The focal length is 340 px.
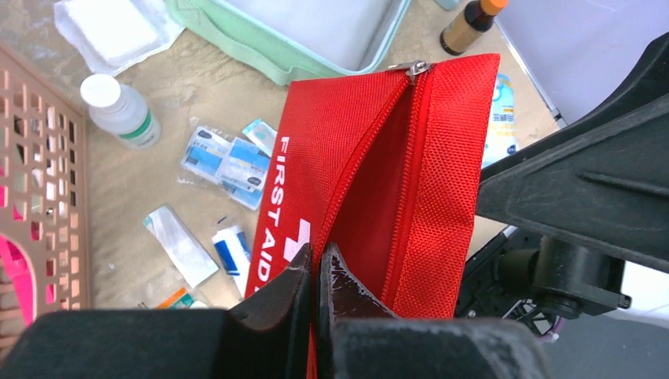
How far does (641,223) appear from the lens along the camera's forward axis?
0.363 ft

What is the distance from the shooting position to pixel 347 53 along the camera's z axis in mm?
449

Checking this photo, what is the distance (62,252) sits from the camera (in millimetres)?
294

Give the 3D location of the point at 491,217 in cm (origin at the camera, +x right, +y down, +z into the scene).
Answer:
(5.6, 0.9, 12.5)

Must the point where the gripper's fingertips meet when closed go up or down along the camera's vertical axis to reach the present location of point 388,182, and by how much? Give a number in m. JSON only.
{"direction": "up", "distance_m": 0.029}

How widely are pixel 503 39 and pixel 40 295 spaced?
0.652 metres

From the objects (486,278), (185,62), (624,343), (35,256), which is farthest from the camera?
(624,343)

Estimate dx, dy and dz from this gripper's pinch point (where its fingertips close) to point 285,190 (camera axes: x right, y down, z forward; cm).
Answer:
(-2.0, -2.6, 3.0)

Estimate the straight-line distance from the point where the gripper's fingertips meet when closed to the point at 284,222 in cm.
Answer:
3.3

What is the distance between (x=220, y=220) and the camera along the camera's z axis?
367 mm

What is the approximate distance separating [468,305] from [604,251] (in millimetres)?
350

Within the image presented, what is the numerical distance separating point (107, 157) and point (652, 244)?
425 mm

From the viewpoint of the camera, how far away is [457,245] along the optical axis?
0.402 feet

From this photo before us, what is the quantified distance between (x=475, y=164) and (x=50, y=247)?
1.076 ft

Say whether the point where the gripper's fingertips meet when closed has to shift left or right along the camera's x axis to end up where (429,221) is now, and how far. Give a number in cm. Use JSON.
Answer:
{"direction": "right", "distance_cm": 4.1}

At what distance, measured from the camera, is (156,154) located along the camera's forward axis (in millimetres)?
366

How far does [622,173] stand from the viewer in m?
0.111

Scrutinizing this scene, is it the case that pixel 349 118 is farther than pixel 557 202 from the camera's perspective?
Yes

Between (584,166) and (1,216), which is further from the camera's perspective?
(1,216)

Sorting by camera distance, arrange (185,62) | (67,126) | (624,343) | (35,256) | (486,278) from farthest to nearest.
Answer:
(624,343) > (486,278) > (185,62) > (67,126) > (35,256)

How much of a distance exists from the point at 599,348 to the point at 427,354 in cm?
61.3

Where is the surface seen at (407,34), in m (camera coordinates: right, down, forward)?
(0.098, -0.228, 0.487)

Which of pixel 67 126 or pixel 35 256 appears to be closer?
pixel 35 256

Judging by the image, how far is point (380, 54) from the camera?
0.372m

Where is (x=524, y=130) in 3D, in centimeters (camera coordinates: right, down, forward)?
(28.4, -9.6, 51.8)

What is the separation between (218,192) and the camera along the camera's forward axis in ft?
1.234

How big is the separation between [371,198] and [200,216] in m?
0.279
